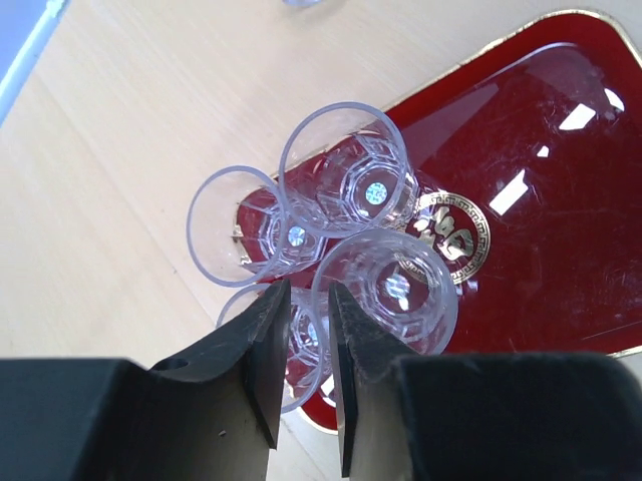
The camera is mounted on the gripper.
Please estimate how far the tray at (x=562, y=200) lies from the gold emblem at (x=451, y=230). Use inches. 2.3
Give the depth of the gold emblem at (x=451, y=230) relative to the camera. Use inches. 9.0
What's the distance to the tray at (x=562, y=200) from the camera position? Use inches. 8.1
